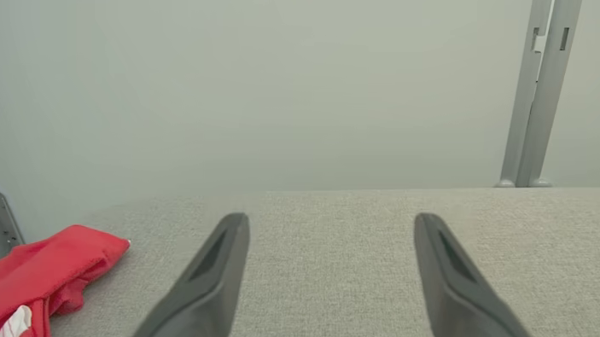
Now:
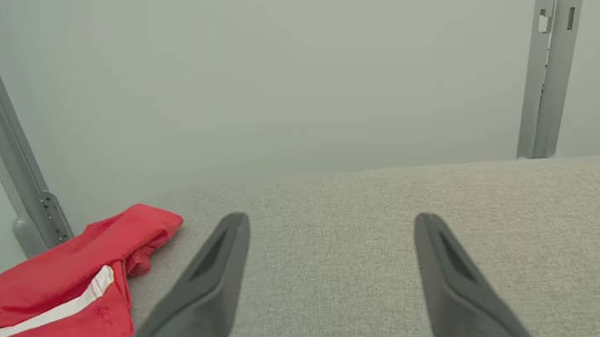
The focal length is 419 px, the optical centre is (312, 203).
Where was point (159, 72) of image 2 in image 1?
[123, 67]
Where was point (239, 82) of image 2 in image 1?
[211, 83]
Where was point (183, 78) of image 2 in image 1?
[150, 75]
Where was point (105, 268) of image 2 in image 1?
[22, 309]
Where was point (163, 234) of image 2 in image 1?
[101, 263]
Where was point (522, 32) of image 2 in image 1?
[514, 50]
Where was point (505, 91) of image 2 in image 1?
[492, 110]
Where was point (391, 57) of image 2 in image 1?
[375, 67]
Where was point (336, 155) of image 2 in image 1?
[313, 167]
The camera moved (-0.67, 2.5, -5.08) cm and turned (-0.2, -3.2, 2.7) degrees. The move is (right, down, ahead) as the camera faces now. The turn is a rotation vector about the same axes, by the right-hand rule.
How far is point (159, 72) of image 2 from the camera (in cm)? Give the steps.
In image 1: (123, 67)
Lens distortion: small
Without the rotation = (123, 67) rotated by (0.2, 3.2, -2.7) degrees = (144, 77)
Shift in x = 144 − 159 = -15 px
Pixels from centre = 144 − 312 = -168 px
Depth = (focal length × move right − pixels from centre × move ahead) ÷ shift = (419 × (-0.67) − (-168) × (-5.08)) ÷ (-15) = (-280.73 − 853.44) ÷ (-15) = -1134.17 ÷ (-15) = 75.6 cm
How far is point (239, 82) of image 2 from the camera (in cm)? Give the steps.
In image 1: (211, 83)
Lens distortion: small
Without the rotation = (211, 83) rotated by (0.2, 3.2, -2.7) degrees = (230, 87)
Shift in x = 230 − 239 = -9 px, too small to triangulate
Depth ≈ 75.9 cm
